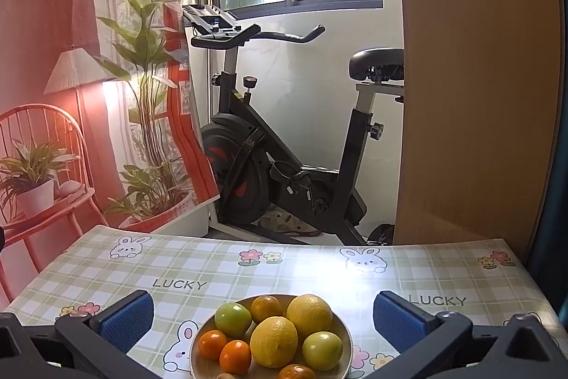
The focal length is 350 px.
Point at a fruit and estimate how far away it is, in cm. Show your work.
Location: (274, 341)
Edge pixels: (249, 342), (298, 342)
Span in the image = 298 - 249 = 49 px
Actual span ≈ 5.4 cm
Depth = focal length * actual span / span in the image = 350 * 5.4 / 49 = 38.6 cm
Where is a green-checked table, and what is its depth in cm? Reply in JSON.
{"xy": [310, 269], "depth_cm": 55.4}
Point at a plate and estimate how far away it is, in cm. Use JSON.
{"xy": [345, 360], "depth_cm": 35.9}
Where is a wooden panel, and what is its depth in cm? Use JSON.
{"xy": [478, 78], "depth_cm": 48.7}
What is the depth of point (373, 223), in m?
1.41
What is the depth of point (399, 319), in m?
0.11
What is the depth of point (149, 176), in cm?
123.2
